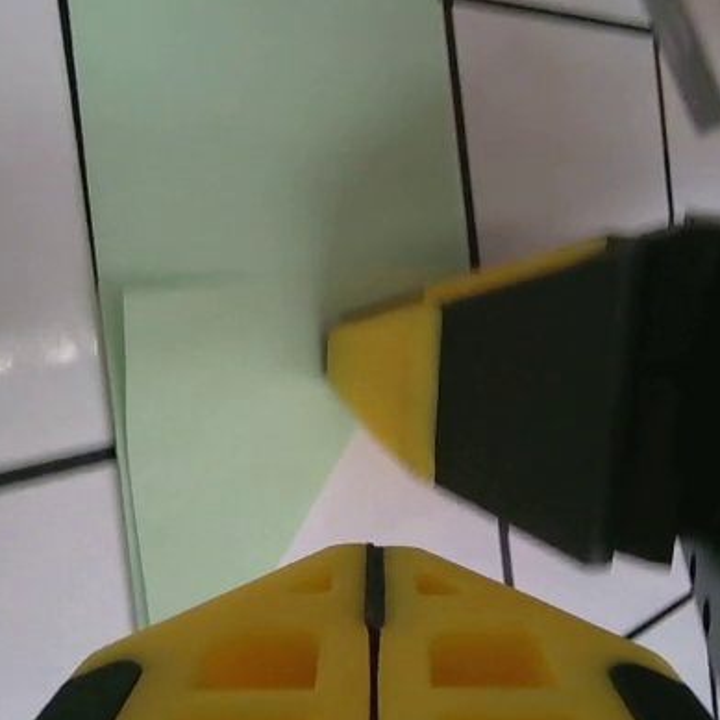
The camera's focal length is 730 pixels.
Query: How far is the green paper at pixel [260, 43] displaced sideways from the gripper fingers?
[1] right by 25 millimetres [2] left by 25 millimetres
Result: [2] left by 25 millimetres
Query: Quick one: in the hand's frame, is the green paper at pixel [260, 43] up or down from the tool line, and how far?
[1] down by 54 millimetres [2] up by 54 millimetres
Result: [2] up by 54 millimetres
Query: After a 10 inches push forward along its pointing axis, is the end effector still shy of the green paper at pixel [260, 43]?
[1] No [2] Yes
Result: [1] No
